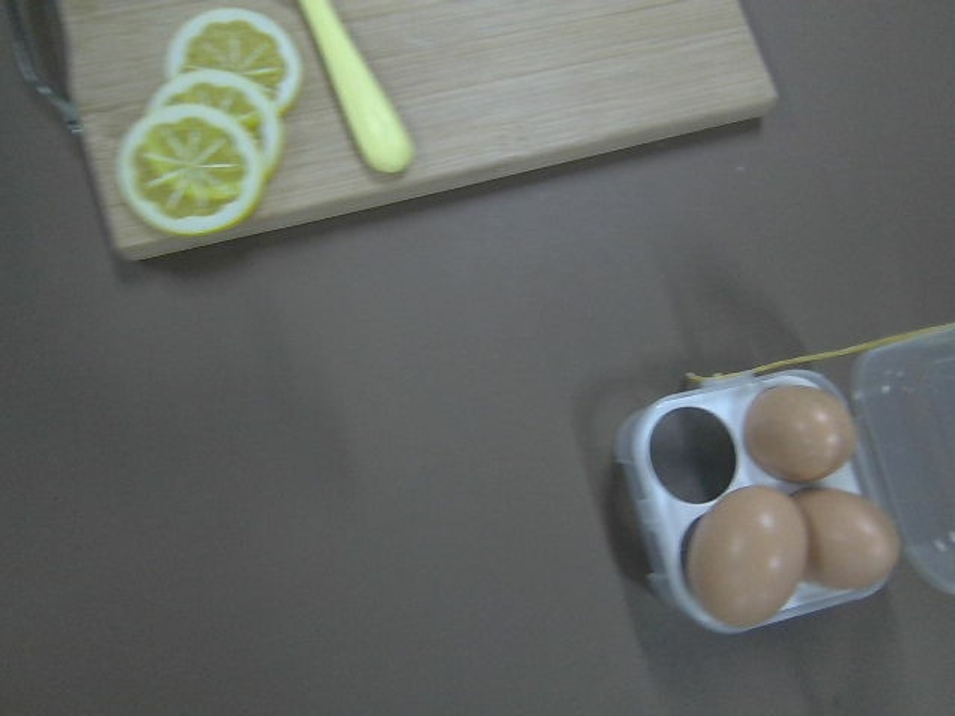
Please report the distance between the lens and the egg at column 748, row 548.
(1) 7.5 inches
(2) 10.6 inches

2

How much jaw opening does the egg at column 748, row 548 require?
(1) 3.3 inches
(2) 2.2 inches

2

